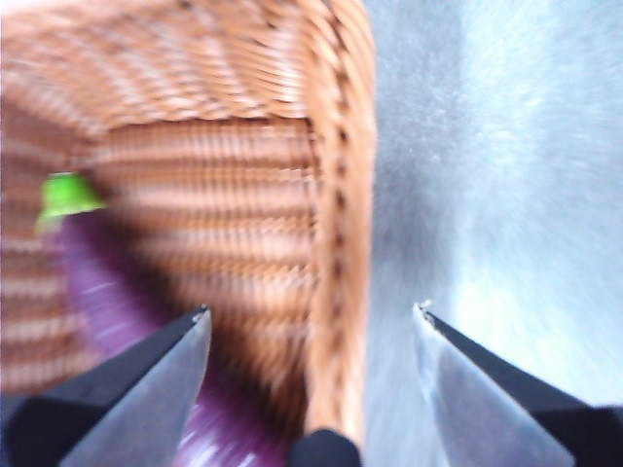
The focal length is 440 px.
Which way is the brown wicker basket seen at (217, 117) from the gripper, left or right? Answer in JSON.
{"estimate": "left"}
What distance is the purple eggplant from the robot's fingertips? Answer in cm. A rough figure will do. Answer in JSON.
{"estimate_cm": 9}
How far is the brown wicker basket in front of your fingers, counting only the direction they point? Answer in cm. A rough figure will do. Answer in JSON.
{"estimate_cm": 9}
